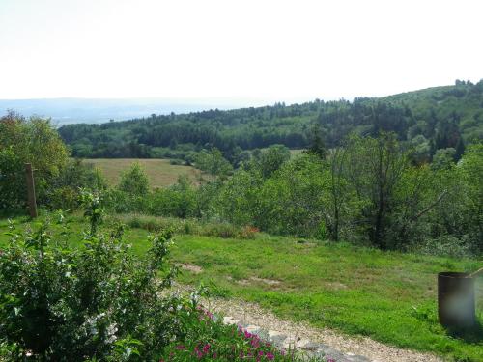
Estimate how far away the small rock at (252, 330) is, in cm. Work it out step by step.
Edge pixels: (245, 328), (259, 331)
True span ≈ 26.3 cm
Span in the image = √((259 − 245)² + (331 − 328)²) = 14 px
Focal length ≈ 440 px
Depth = focal length × true span ÷ span in the image = 440 × 26.3 ÷ 14 = 826.6 cm
